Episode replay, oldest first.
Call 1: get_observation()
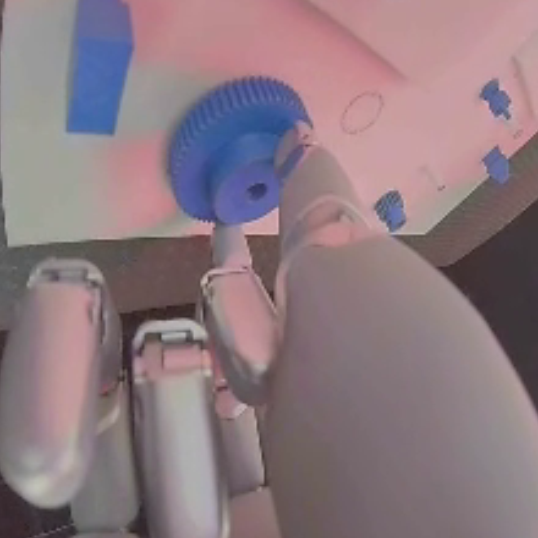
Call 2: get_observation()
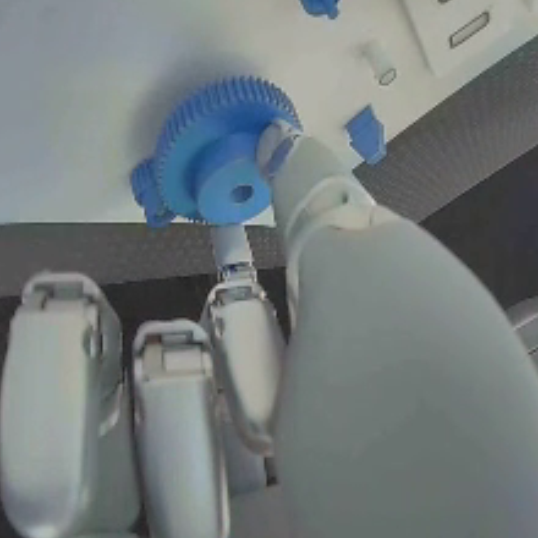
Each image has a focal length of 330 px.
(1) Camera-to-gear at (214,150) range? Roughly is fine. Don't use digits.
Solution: Eleven centimetres
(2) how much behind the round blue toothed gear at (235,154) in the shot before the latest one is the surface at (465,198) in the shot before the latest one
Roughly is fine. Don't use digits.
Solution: Twenty-two centimetres
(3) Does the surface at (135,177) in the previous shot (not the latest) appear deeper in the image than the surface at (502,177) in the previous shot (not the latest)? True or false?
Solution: False
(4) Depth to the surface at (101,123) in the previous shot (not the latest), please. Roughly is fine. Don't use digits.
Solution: Seven centimetres
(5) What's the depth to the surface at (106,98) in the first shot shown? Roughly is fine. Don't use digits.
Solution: Seven centimetres
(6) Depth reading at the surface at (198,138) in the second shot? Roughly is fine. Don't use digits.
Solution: Eleven centimetres
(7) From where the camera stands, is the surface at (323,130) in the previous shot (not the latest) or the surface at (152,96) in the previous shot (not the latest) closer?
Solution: The surface at (152,96) in the previous shot (not the latest)
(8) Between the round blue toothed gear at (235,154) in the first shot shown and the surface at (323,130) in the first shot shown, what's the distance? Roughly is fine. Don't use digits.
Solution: Six centimetres
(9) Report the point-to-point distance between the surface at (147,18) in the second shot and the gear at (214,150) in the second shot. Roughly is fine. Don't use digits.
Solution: Four centimetres
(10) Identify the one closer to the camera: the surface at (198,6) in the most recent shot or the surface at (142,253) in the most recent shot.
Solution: The surface at (198,6) in the most recent shot
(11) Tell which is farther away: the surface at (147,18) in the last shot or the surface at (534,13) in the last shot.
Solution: The surface at (534,13) in the last shot
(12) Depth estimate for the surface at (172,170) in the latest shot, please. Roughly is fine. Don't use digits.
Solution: Twelve centimetres
